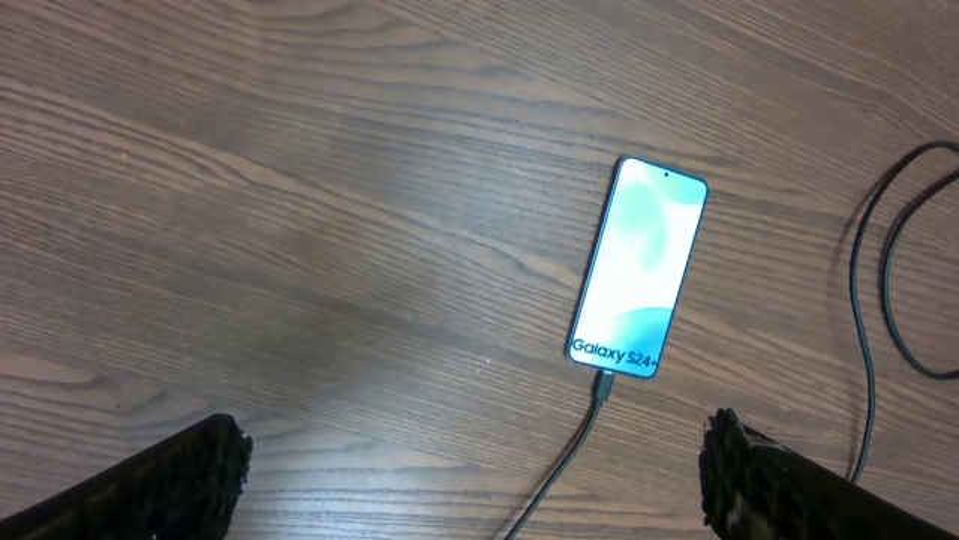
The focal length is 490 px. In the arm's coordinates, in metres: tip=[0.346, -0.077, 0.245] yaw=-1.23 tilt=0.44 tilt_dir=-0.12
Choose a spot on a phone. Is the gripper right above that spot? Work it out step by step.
Phone: pixel (657, 197)
Spot straight below the gripper: (406, 294)
Offset right in the image ≈ 0.184 m
Offset up in the image ≈ 0.071 m
Image right, in the arm's axes = (cos(yaw), sin(yaw)) = (cos(-1.23), sin(-1.23)) = (0.334, -0.942)
Image up, in the arm's axes = (-sin(yaw), cos(yaw)) = (0.942, 0.334)
Move = offset right · image right + offset up · image up = 0.184 · (0.334, -0.942) + 0.071 · (0.942, 0.334) = (0.128, -0.150) m
New position = tip + move = (0.346, -0.077) + (0.128, -0.150) = (0.474, -0.227) m
Length of the move = √(0.128² + (-0.150)²) = 0.197 m
Lined up (within 0.02 m)? 0.197 ≥ 0.02, so no
